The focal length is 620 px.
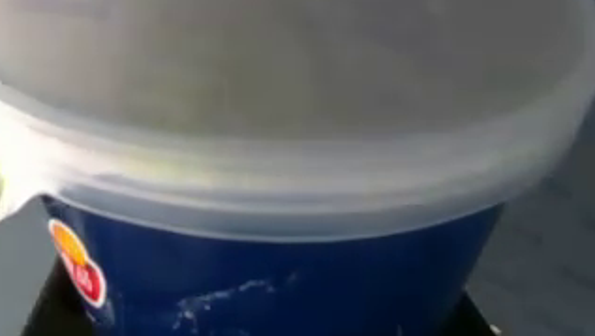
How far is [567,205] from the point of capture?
0.222 metres

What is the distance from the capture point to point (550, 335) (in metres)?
0.242

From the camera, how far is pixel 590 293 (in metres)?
0.225

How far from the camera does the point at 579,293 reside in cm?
22.8

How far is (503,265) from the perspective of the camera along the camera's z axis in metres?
0.252

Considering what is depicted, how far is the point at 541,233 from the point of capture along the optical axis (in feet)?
0.765

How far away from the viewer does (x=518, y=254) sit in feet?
0.803
